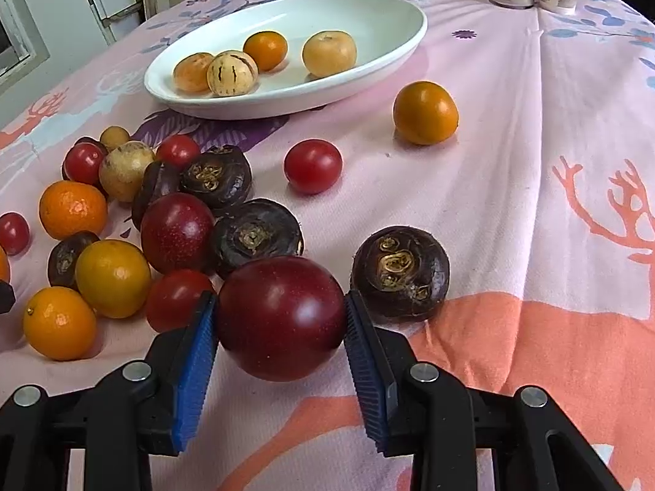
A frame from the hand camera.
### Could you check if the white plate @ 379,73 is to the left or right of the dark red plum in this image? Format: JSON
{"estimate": "right"}

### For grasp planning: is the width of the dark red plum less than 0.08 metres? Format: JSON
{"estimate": true}

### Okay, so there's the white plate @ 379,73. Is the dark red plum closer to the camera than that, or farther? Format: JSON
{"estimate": "closer"}

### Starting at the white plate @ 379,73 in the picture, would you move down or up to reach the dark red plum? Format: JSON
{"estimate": "down"}

